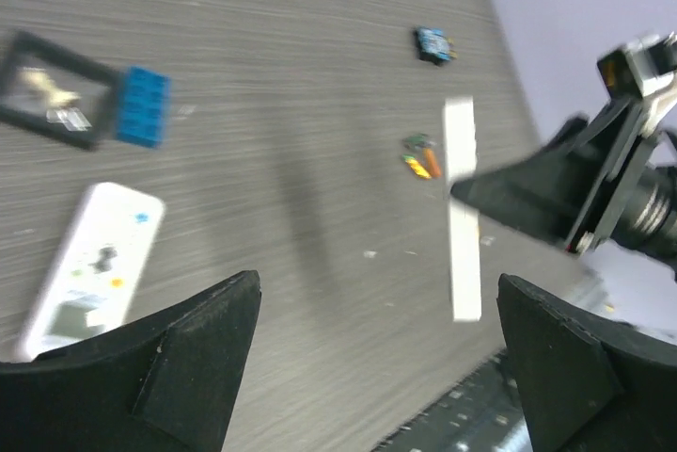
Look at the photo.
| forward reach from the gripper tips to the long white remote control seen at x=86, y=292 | 6.5 centimetres |
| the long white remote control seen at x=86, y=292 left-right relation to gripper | left |
